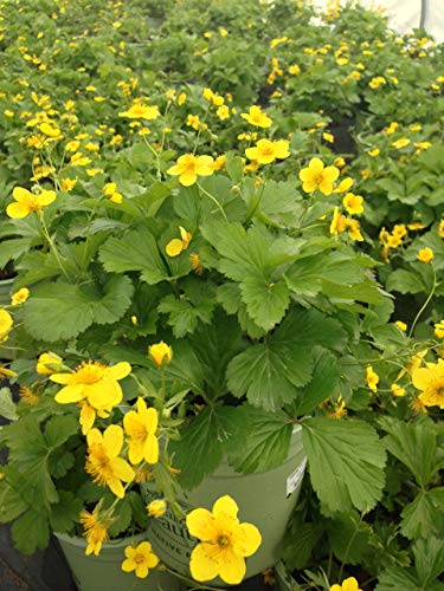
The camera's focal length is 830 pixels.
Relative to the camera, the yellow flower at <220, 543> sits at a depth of 58.3 centimeters.
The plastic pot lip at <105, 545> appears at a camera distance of 83.0 centimeters.
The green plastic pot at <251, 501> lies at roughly 73.7 centimeters from the camera.
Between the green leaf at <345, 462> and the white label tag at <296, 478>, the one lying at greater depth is the white label tag.
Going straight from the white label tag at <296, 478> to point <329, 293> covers 19.1 centimeters.
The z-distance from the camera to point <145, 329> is 69.6 centimeters.
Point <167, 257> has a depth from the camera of 72.2 centimeters.
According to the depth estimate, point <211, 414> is 68.1 centimeters from the camera.
